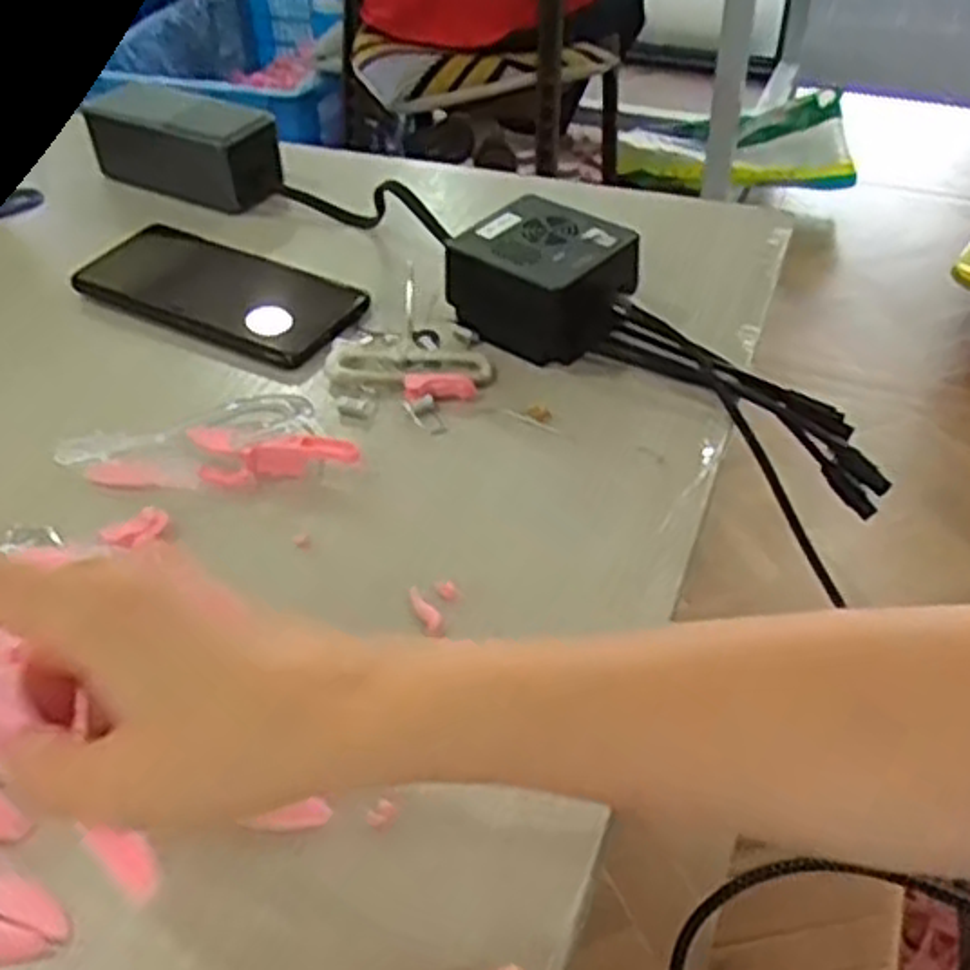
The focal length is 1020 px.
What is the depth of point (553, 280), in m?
0.513
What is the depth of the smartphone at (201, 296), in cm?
58.5
